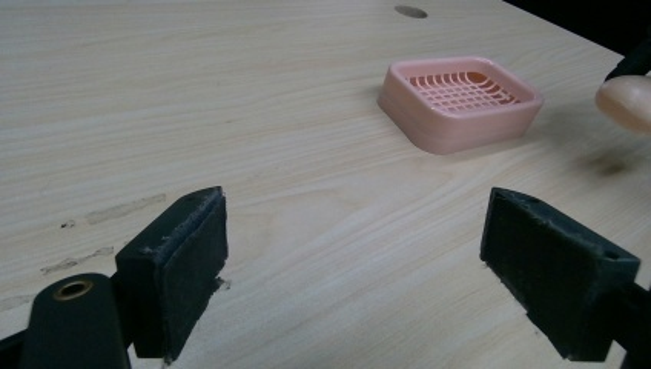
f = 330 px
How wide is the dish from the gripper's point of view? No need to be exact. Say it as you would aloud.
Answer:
one hundred twenty-nine millimetres
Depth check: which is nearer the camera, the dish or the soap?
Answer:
the soap
